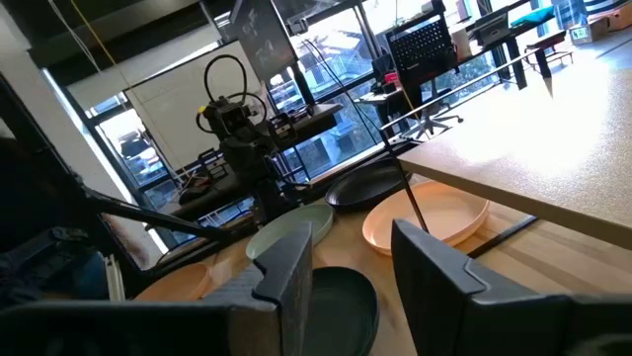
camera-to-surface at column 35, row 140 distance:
24.6 inches
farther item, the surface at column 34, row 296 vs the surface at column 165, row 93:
the surface at column 165, row 93
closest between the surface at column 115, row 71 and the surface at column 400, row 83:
the surface at column 400, row 83
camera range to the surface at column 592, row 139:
7.9 inches
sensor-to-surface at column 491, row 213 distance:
16.9 inches
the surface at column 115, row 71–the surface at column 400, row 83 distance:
103.4 inches
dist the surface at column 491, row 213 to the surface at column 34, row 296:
36.8 inches
